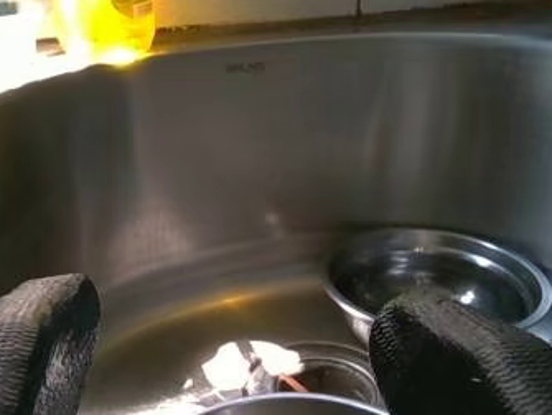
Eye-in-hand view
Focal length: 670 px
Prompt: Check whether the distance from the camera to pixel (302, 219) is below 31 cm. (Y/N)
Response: N.

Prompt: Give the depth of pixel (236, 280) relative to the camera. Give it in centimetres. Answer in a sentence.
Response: The z-distance from the camera to pixel (236, 280) is 55 cm.

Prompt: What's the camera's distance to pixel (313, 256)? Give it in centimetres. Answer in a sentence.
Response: The distance from the camera to pixel (313, 256) is 57 cm.

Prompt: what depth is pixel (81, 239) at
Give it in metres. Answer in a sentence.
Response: From the viewpoint of this photo, pixel (81, 239) is 0.46 m away.

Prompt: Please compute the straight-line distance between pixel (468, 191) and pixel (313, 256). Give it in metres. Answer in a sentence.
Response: The 3D distance between pixel (468, 191) and pixel (313, 256) comes to 0.13 m.

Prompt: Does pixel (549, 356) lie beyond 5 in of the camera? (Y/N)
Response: N.

